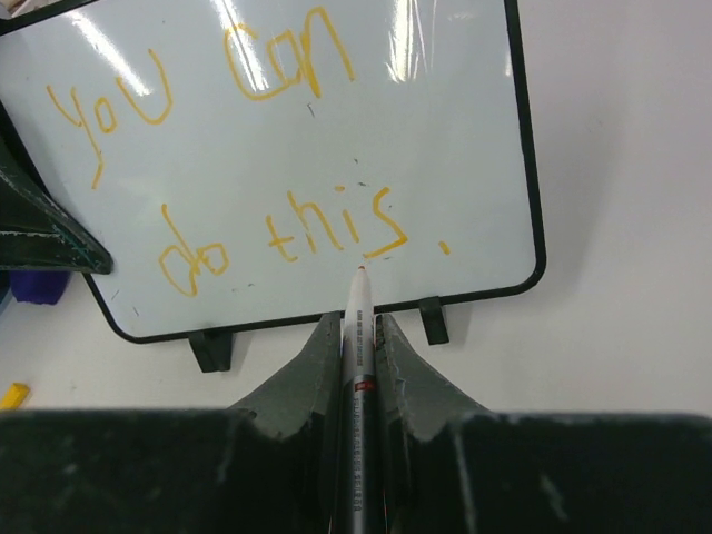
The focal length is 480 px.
### what depth is pixel <57, 90> at
Options: 1.69 meters | 0.28 meters | 0.93 meters | 0.51 meters
0.28 meters

### What's the z-distance of pixel <405, 83> from the camera?
Options: 0.52 meters | 2.42 meters | 1.13 meters | 0.24 meters
0.24 meters

### Pixel <115, 261> is how far from the camera?
Options: 0.13 meters | 0.32 meters | 0.21 meters | 0.50 meters
0.32 meters

